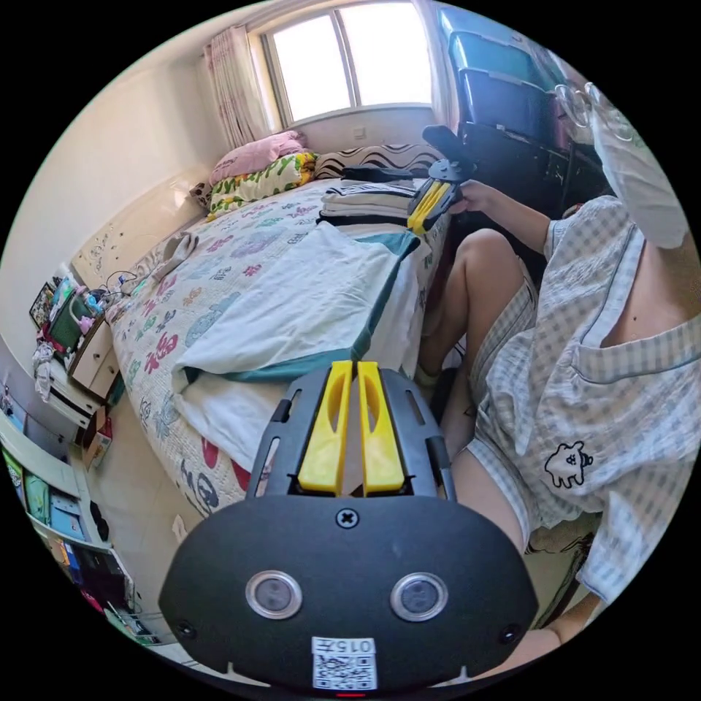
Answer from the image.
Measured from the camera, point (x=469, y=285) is 0.457 m away.
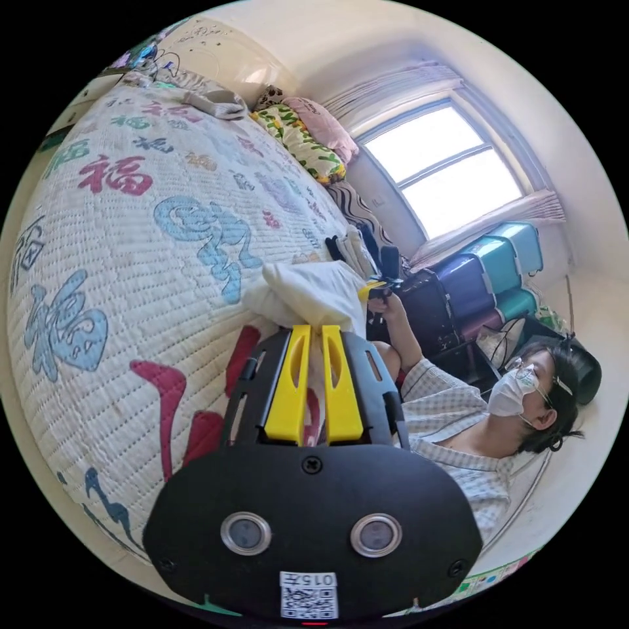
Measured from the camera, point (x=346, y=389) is 0.077 m away.
